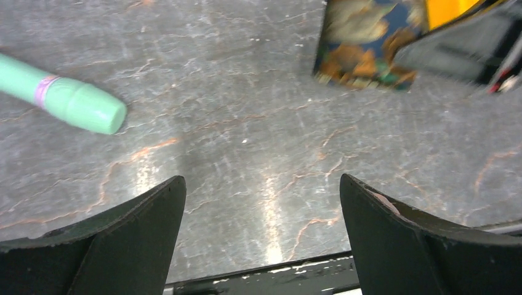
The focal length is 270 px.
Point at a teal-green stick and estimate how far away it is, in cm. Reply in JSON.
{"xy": [73, 101], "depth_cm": 24.6}
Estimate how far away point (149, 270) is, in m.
0.101
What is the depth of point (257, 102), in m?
0.339
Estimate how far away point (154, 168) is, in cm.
30.4
